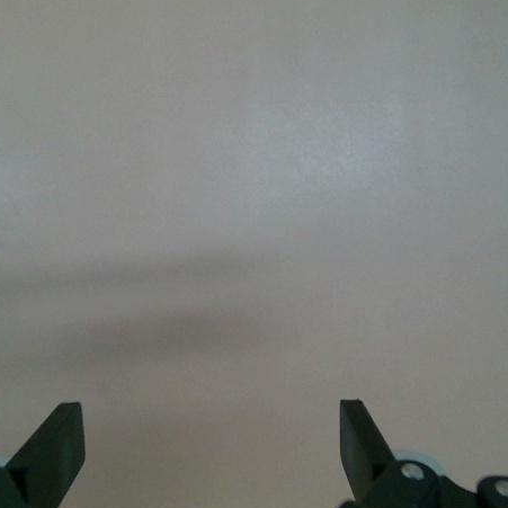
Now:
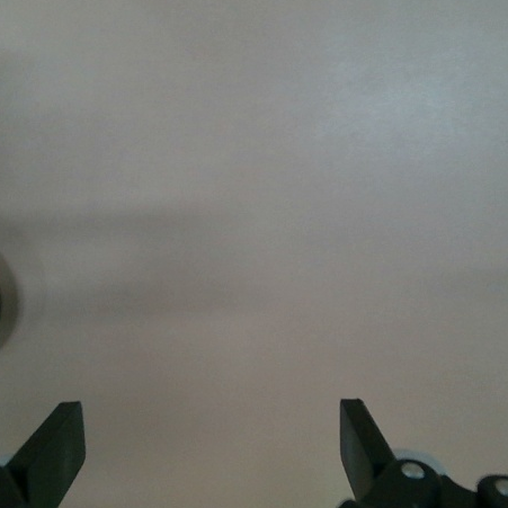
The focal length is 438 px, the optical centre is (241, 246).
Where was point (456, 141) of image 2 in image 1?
[212, 214]
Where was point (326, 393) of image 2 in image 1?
[130, 441]
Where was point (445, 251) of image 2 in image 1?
[217, 308]
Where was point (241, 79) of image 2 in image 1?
[29, 174]
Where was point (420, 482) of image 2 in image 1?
on the gripper
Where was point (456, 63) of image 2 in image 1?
[203, 151]
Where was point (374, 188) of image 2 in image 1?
[148, 258]
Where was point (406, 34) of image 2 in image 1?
[158, 131]
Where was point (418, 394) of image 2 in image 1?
[213, 438]
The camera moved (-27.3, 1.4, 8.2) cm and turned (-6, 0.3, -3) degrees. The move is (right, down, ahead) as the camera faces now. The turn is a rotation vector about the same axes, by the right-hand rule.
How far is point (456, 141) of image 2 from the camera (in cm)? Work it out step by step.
In image 1: (212, 214)
Lens distortion: small
Corrected for the turn = (212, 214) rotated by (6, -0.3, 3) degrees = (212, 166)
Shift in x = 212 - 456 = -244 px
Pixels from centre = 212 - 241 = -29 px
Depth = (focal length × move right - pixels from centre × move ahead) / shift = (438 × (-27.3) - (-29) × 8.2) / (-244) = (-11957.4 - (-237.8)) / (-244) = -11719.6 / (-244) = 48.0 cm
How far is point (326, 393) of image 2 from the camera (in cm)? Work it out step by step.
In image 1: (130, 441)
Lens distortion: small
Corrected for the turn = (130, 441) rotated by (6, -0.3, 3) degrees = (123, 383)
Shift in x = 123 - 326 = -203 px
Pixels from centre = 123 - 241 = -118 px
Depth = (focal length × move right - pixels from centre × move ahead) / shift = (438 × (-27.3) - (-118) × 8.2) / (-203) = (-11957.4 - (-967.6)) / (-203) = -10989.8 / (-203) = 54.1 cm
